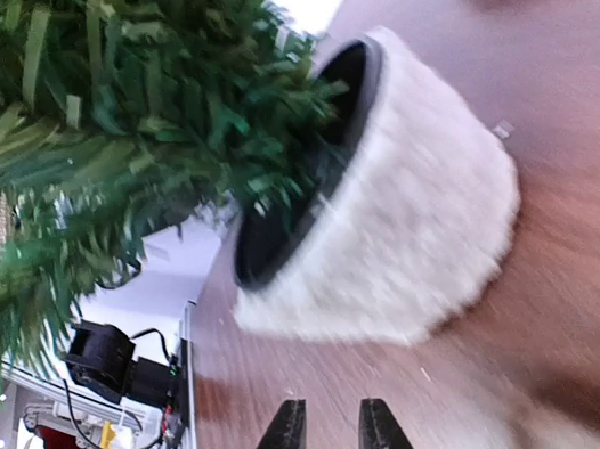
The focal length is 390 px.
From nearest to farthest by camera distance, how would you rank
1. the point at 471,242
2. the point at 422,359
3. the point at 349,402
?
the point at 471,242 → the point at 422,359 → the point at 349,402

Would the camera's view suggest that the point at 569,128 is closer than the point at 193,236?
Yes

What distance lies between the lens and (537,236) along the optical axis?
10.4 centimetres

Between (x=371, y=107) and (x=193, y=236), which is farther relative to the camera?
(x=193, y=236)

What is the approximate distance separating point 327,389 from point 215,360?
0.777ft

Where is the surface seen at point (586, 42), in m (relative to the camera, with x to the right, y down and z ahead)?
(0.104, -0.066, 0.103)

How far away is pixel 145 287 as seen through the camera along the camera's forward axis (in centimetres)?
64.9

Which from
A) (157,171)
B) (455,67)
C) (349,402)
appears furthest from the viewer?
(455,67)

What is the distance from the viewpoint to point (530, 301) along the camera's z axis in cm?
9.8

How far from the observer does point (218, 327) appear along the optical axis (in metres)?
0.417

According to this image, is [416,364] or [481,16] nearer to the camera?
[416,364]

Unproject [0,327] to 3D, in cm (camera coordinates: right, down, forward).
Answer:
(-9.1, 3.2, 9.0)

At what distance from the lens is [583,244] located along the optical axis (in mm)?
87

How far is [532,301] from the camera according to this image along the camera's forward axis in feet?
0.320

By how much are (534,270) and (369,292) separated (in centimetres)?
5.1

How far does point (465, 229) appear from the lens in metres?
0.106

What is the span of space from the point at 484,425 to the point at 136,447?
81.4 centimetres

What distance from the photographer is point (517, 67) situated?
13.7 cm

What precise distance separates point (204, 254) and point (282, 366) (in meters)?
0.452

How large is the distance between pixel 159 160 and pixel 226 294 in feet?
1.216

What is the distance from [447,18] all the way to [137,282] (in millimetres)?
624

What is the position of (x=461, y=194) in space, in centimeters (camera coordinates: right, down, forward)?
(4.5, -0.8, 10.2)

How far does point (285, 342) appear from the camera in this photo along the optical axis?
0.242 metres
